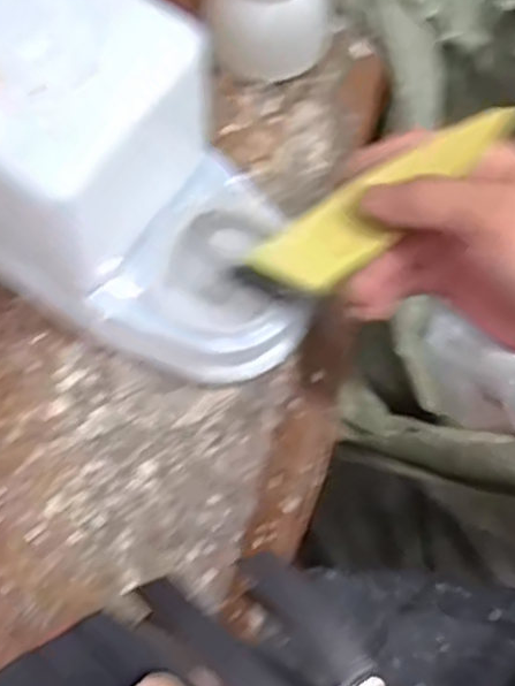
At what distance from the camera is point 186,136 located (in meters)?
0.332

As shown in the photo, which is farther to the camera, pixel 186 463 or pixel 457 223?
pixel 186 463

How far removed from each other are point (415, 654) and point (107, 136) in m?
0.346

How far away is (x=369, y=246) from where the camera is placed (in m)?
0.336

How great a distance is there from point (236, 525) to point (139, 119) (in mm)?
188

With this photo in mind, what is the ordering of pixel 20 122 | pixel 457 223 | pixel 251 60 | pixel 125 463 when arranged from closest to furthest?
pixel 20 122 < pixel 457 223 < pixel 125 463 < pixel 251 60

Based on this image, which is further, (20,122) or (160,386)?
(160,386)

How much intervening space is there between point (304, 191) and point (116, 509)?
19.9cm

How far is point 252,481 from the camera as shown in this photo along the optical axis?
363mm

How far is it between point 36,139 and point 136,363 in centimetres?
12.5

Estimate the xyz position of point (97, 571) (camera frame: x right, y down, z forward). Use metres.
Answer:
(-0.076, 0.108, 0.334)

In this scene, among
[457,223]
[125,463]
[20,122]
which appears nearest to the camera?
[20,122]

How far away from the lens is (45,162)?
0.280 metres

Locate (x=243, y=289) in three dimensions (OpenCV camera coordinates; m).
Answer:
(-0.007, -0.024, 0.343)

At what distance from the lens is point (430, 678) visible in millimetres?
425

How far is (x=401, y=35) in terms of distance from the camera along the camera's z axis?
45.6 centimetres

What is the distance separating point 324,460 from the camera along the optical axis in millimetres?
436

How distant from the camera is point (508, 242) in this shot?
0.315 m

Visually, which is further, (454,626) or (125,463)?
(454,626)

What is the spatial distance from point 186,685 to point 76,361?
0.647 feet

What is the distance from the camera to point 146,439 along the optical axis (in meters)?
0.360

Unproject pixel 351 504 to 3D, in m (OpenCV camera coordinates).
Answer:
(0.105, 0.181, 0.811)

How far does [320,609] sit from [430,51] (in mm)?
347
